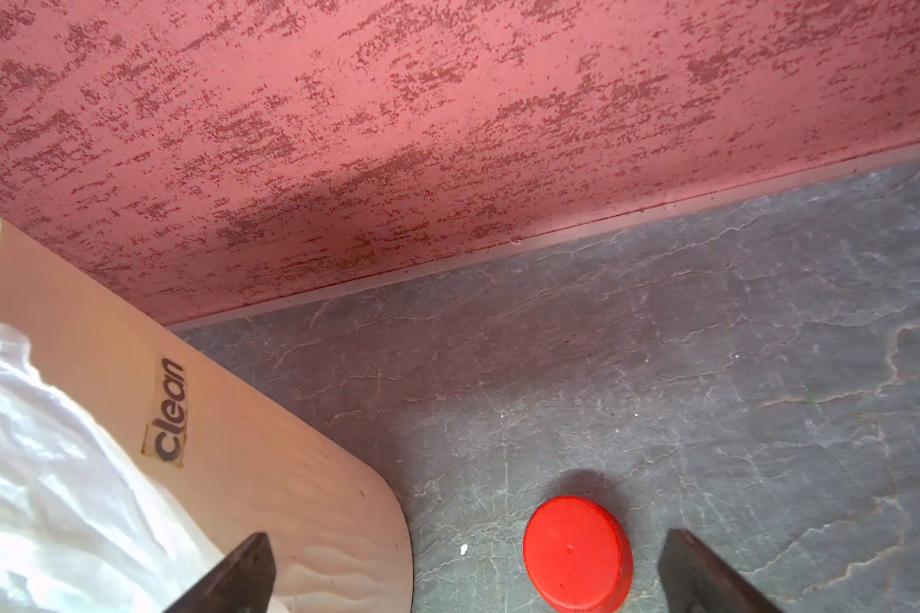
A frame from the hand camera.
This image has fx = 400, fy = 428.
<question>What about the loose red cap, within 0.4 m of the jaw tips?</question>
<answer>yes</answer>
